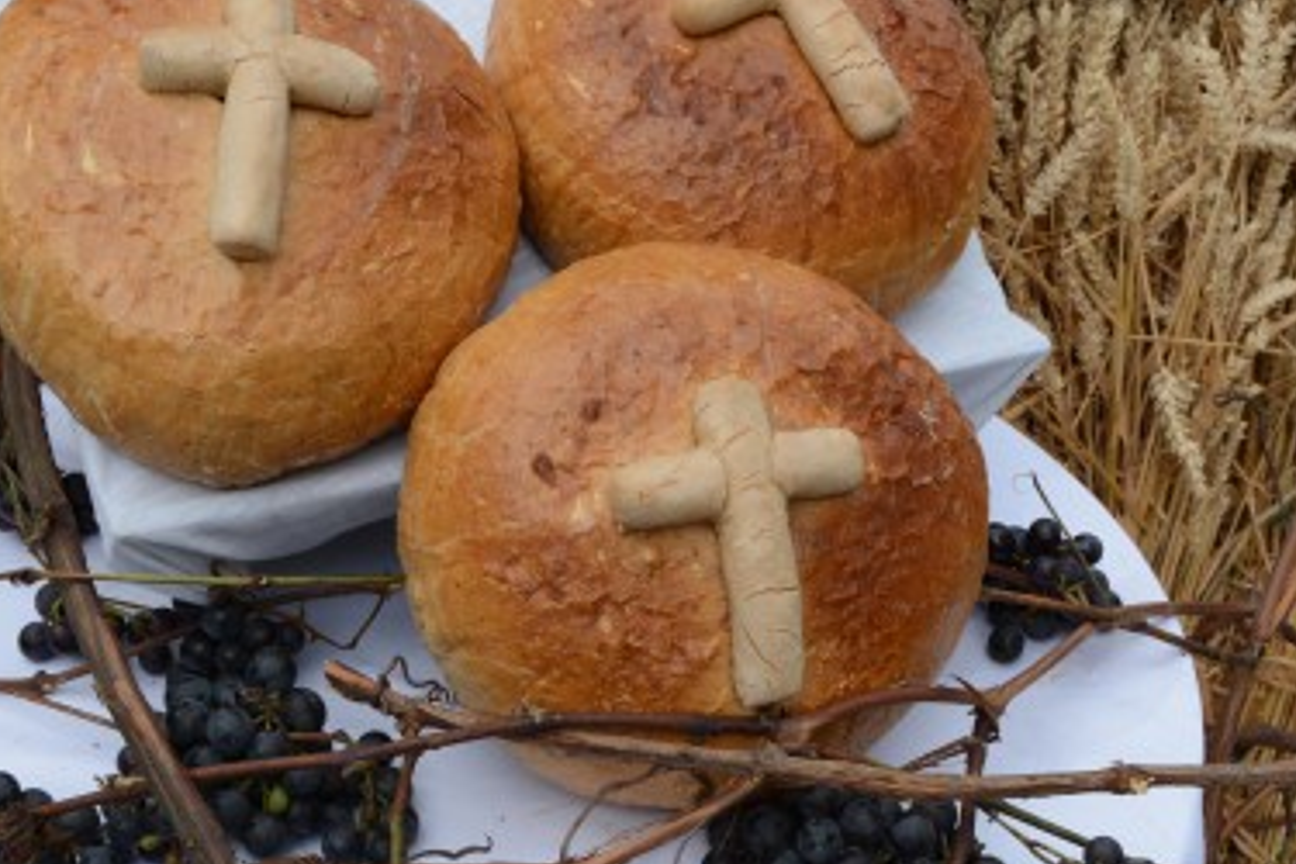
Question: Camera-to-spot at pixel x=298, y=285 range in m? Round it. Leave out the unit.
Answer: 1.4

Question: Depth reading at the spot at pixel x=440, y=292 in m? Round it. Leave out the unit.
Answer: 1.4

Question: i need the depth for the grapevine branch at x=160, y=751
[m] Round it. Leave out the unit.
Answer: 1.4

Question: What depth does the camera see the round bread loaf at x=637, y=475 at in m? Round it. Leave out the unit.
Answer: 1.3

